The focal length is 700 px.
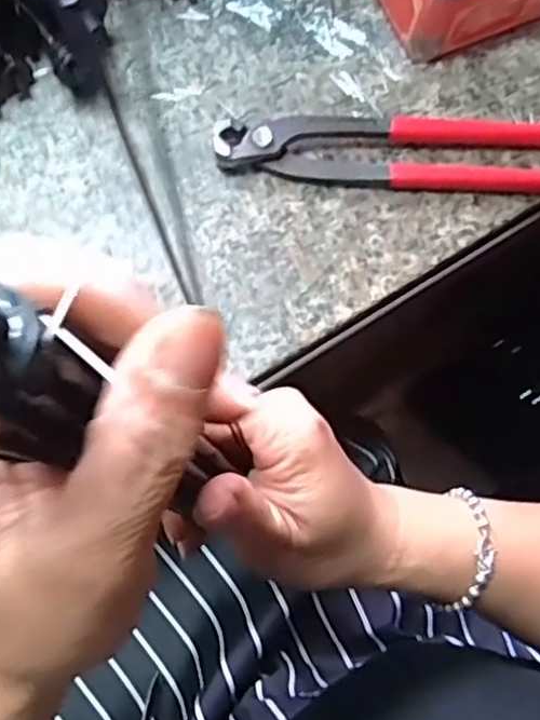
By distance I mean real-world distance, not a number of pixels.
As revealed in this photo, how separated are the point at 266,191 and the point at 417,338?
0.73m

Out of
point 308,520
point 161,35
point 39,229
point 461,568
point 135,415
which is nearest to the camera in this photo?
point 135,415

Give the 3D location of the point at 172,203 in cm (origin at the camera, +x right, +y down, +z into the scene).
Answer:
(-5.4, -8.4, 38.2)

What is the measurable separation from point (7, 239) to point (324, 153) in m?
0.18

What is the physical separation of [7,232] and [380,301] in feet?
0.67

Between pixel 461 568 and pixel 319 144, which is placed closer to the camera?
pixel 461 568

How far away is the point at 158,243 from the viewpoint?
0.38 meters

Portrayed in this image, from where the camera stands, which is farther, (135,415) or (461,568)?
(461,568)

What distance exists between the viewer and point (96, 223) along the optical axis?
37.6 cm

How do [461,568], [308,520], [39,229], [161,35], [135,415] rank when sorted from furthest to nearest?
[161,35] > [39,229] > [461,568] > [308,520] > [135,415]

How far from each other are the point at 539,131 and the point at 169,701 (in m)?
0.41

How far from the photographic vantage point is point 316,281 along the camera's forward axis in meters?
0.38

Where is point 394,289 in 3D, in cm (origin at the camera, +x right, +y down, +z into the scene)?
(6.4, -3.6, 38.0)

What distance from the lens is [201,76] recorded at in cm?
40.4

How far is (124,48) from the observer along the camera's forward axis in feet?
1.32

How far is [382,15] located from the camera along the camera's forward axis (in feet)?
1.37

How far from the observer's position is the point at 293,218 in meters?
0.39

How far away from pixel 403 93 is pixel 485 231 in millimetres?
91

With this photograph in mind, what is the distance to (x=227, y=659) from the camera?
415 millimetres

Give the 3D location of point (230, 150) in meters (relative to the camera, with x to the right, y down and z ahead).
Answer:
(-0.022, -0.108, 0.374)

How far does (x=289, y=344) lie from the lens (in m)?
0.37

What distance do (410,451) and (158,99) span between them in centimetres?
87.1

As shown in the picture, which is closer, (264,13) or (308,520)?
(308,520)
